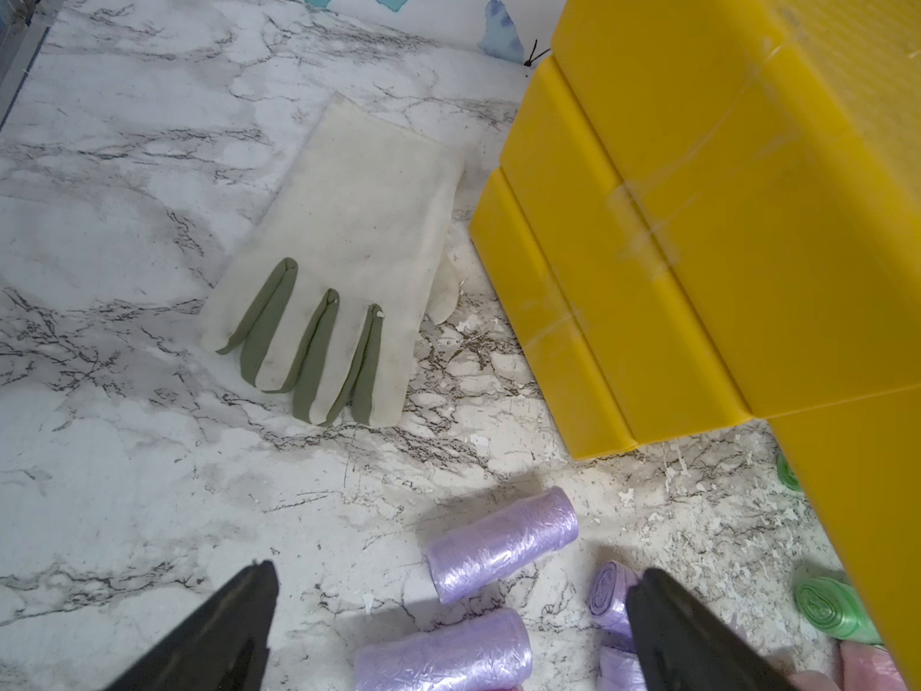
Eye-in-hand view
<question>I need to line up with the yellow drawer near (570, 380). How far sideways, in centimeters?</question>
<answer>Right 8.3 cm</answer>
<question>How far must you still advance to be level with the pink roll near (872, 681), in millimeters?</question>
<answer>~90 mm</answer>
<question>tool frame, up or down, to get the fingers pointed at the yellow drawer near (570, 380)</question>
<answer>Down</answer>
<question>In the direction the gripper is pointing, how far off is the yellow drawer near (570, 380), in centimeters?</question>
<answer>~17.2 cm</answer>
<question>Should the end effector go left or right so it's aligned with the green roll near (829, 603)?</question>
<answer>Right</answer>
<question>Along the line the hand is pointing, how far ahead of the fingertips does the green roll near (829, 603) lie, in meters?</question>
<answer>~0.120 m</answer>
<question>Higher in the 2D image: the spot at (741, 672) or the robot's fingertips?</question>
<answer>The robot's fingertips</answer>
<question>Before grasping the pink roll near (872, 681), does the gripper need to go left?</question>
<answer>No</answer>
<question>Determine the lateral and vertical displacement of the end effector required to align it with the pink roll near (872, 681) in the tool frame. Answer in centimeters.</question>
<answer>Right 30.1 cm, down 23.0 cm</answer>
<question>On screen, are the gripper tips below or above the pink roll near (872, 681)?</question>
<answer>Above</answer>
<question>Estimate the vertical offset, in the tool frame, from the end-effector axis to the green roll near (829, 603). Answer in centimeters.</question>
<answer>Down 19.3 cm</answer>
